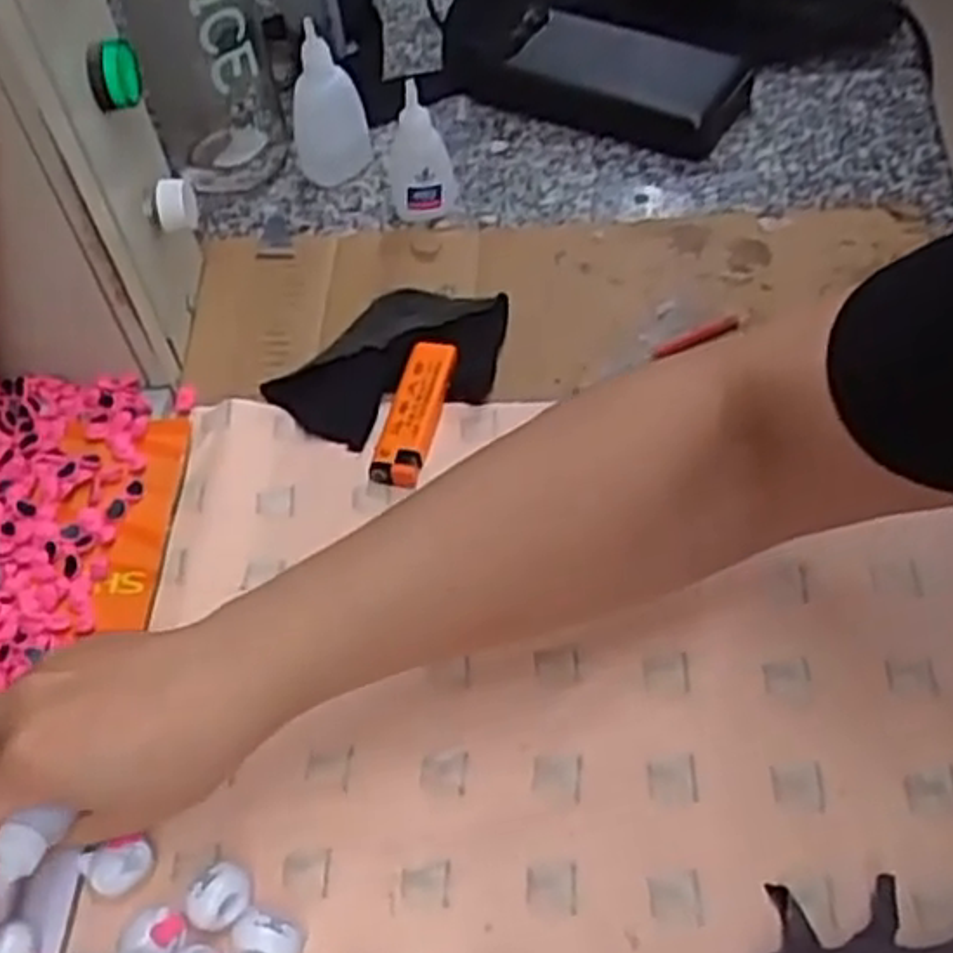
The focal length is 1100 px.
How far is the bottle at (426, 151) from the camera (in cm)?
61.1
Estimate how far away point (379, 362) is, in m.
0.54
